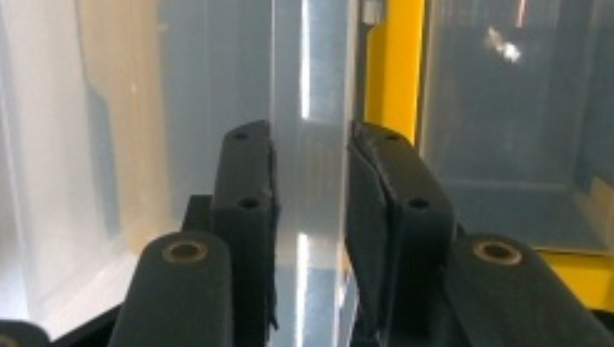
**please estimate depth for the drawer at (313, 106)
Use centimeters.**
9 centimeters

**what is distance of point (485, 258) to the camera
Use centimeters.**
7 centimeters

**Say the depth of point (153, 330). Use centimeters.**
6 centimeters

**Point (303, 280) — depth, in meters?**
0.10 meters

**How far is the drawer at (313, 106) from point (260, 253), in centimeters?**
3 centimeters

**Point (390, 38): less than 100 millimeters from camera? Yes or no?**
No

